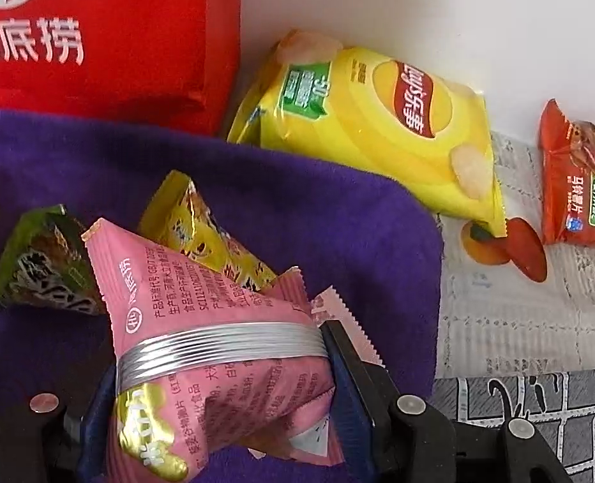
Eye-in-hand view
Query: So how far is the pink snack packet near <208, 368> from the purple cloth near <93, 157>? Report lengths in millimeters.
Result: 181
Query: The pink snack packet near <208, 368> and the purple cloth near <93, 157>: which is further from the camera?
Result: purple cloth
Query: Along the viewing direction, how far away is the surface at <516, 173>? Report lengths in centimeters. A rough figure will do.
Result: 30
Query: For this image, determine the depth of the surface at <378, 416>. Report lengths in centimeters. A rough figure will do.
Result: 8
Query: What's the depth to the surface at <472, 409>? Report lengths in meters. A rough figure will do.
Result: 0.18
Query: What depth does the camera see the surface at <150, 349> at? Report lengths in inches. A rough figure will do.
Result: 3
